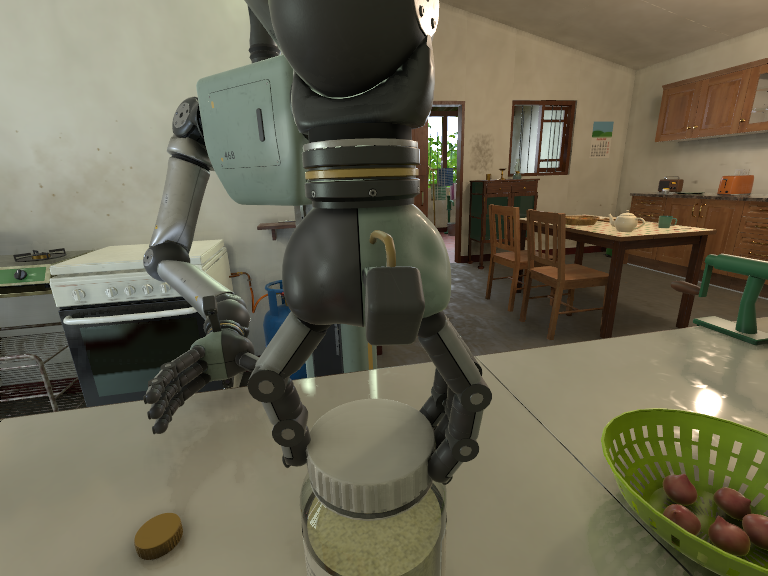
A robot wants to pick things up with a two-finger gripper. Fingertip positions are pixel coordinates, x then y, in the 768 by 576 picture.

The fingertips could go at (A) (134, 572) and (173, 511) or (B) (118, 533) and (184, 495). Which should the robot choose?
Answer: A

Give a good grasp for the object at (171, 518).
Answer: [[122, 559], [194, 520]]

